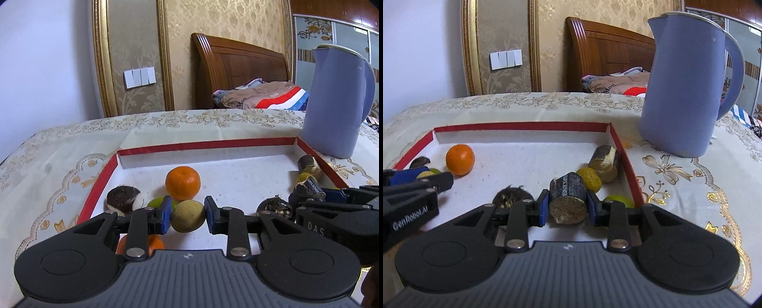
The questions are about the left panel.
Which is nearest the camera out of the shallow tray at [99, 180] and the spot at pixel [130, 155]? the shallow tray at [99, 180]
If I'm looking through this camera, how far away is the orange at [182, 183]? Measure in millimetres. about 200 mm
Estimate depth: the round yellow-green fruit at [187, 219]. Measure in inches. about 4.9 in
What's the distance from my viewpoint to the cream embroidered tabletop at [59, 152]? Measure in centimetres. about 35.0 cm
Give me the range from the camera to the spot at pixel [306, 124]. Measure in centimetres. about 32.9 cm
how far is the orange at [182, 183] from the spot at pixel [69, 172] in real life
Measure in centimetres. about 22.7 cm
